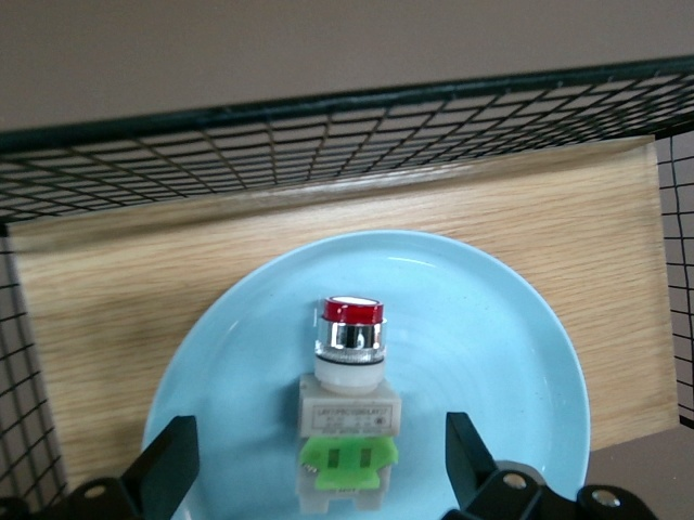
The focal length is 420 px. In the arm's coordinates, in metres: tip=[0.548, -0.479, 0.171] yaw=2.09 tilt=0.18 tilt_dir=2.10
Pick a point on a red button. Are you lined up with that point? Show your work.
Red button: at (348, 408)
Spot straight below the gripper: (324, 423)
Gap right in the picture ≈ 0.009 m
Gap up in the picture ≈ 0.009 m
Picture right, in the arm's axes = (cos(yaw), sin(yaw)) = (cos(2.09), sin(2.09)) = (-0.496, 0.868)
Picture up, in the arm's axes = (-sin(yaw), cos(yaw)) = (-0.868, -0.496)
Move = gap right × picture right + gap up × picture up = 0.009 × (-0.496, 0.868) + 0.009 × (-0.868, -0.496) = (-0.012, 0.003) m
Target = tip + move = (0.548, -0.479) + (-0.012, 0.003) = (0.536, -0.476) m
Length of the move = √((-0.012)² + 0.003²) = 0.012 m
Lined up (within 0.02 m)? 0.012 < 0.02, so yes
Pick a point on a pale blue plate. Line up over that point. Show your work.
Pale blue plate: at (488, 359)
Spot straight below the gripper: (324, 423)
Gap right in the picture ≈ 0.080 m
Gap up in the picture ≈ 0.014 m
Picture right, in the arm's axes = (cos(yaw), sin(yaw)) = (cos(2.09), sin(2.09)) = (-0.496, 0.868)
Picture up, in the arm's axes = (-sin(yaw), cos(yaw)) = (-0.868, -0.496)
Move = gap right × picture right + gap up × picture up = 0.080 × (-0.496, 0.868) + 0.014 × (-0.868, -0.496) = (-0.052, 0.062) m
Target = tip + move = (0.548, -0.479) + (-0.052, 0.062) = (0.496, -0.417) m
Length of the move = √((-0.052)² + 0.062²) = 0.081 m
Lined up before the move (within 0.02 m)? 0.081 ≥ 0.02, so no
